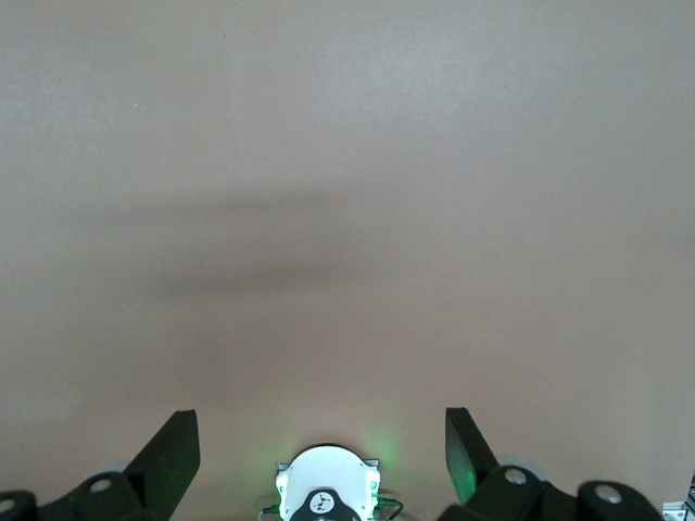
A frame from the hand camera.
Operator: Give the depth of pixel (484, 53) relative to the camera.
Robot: Roughly 56.3 cm.
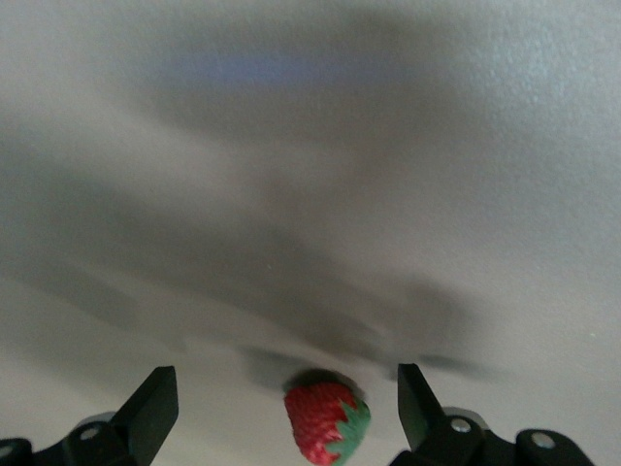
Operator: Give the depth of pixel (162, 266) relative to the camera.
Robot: Roughly 15.5 cm.
